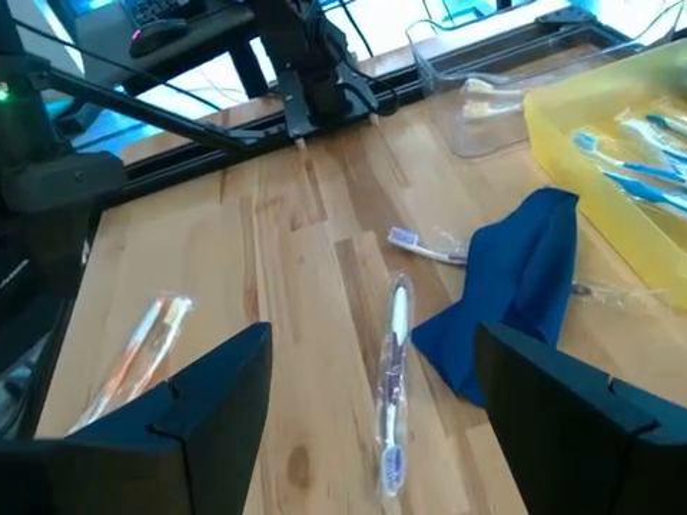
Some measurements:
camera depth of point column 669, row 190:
39.2 centimeters
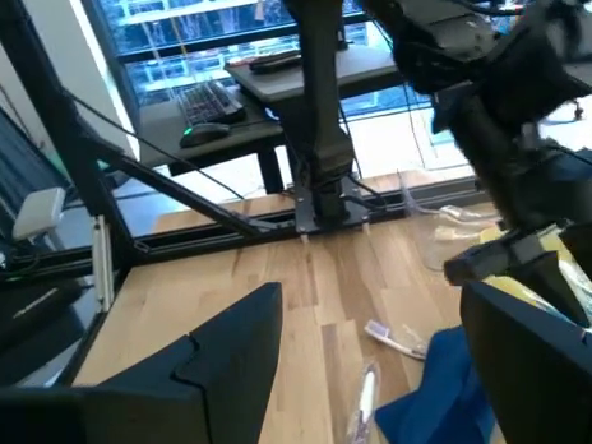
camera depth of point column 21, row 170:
293.5 centimeters
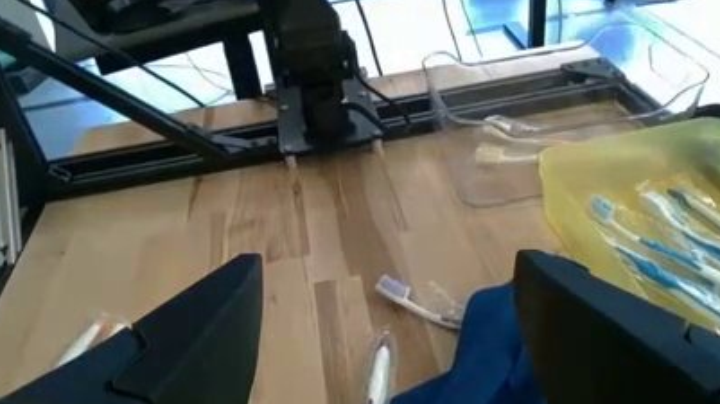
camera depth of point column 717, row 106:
61.0 centimeters
